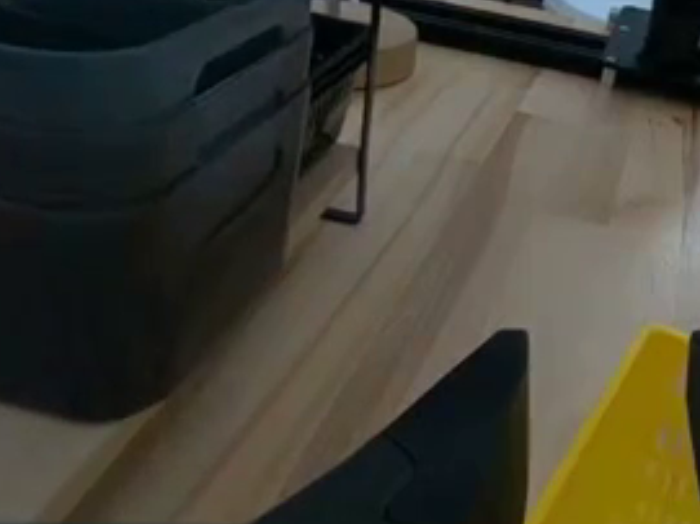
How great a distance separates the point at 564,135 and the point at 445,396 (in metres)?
0.591

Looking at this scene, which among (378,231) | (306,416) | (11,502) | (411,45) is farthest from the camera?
(411,45)

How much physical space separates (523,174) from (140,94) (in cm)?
38.1

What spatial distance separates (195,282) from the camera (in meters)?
0.315

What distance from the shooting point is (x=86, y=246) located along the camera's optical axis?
26.8cm

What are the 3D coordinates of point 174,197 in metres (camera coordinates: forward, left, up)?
(0.268, 0.050, 0.020)

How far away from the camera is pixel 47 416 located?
326 mm

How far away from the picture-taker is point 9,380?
0.323 m

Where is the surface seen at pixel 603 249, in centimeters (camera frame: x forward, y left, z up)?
(49.4, -15.4, 0.8)

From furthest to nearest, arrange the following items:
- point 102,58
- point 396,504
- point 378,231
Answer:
point 378,231 > point 102,58 > point 396,504

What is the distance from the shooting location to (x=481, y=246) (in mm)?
490

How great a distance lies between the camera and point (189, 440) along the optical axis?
352 mm

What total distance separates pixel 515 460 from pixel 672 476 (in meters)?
0.269

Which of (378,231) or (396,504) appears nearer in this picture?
(396,504)

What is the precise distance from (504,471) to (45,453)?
257 mm

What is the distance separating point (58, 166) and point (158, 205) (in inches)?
1.16

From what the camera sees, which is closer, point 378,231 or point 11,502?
point 11,502

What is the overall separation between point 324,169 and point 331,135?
0.020 meters

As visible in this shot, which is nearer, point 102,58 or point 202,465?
point 102,58

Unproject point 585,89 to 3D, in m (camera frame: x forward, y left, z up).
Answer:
(0.742, -0.215, 0.160)

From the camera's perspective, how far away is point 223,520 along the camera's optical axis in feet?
1.046

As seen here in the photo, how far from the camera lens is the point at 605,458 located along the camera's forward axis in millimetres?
292

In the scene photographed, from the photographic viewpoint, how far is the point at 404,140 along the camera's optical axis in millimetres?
613
